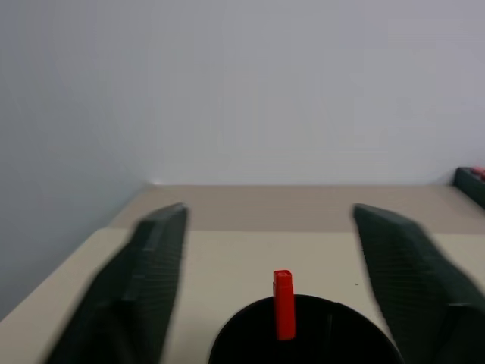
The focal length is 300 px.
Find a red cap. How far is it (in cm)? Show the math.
Position in the image: (283, 302)
Endpoints: (282, 270), (286, 339)
Apparent size = sqrt((286 - 282)^2 + (339 - 270)^2) = 69 px
Real size ≈ 3.7 cm
Distance = focal length * real size / apparent size = 300 * 3.7 / 69 = 16.1 cm
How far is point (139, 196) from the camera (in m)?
0.597
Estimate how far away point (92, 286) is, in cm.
6.3
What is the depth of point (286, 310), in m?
0.149
